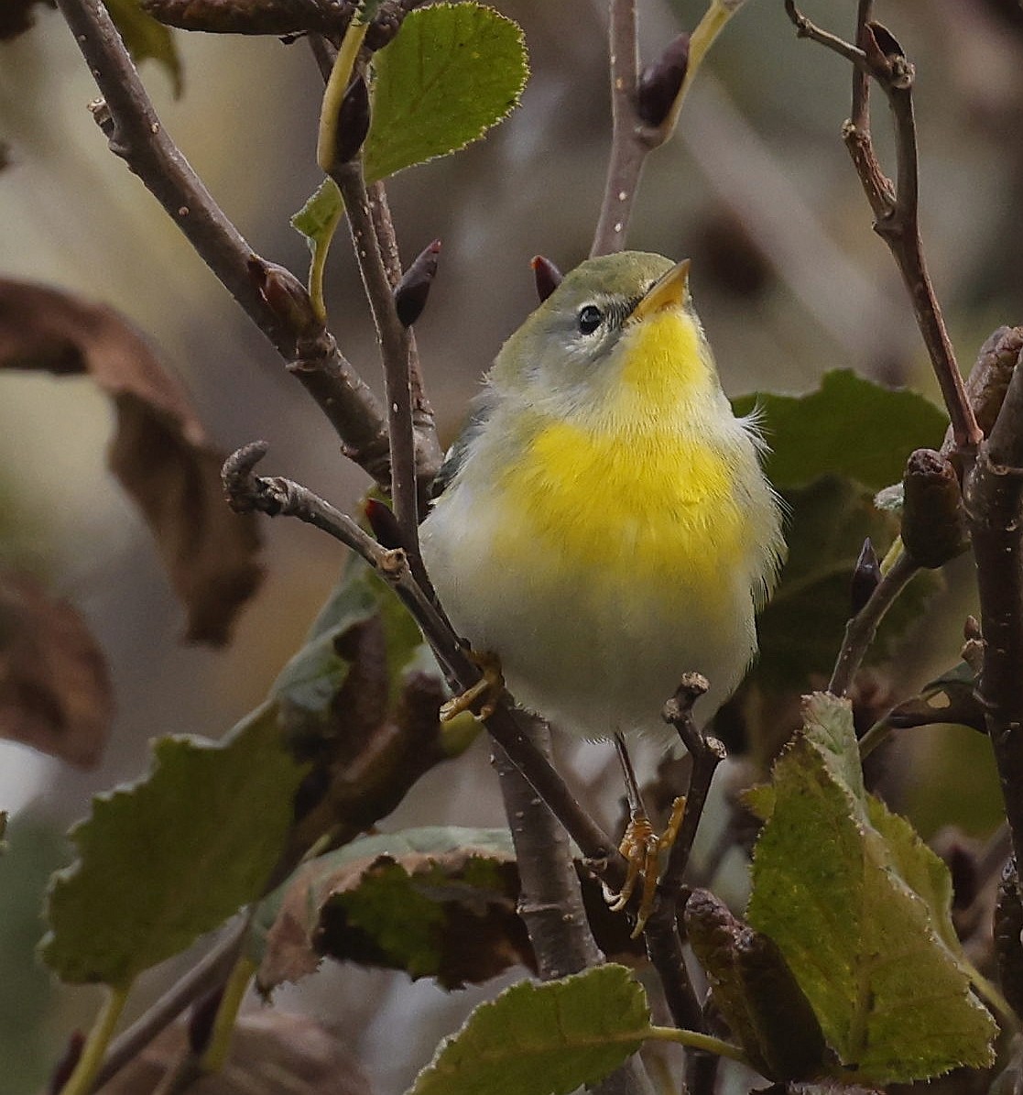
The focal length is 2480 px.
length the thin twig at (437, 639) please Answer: About 65 mm.
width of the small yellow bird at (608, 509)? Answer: About 52 mm.
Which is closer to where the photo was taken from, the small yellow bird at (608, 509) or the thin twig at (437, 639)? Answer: The thin twig.
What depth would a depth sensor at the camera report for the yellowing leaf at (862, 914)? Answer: About 275 mm.
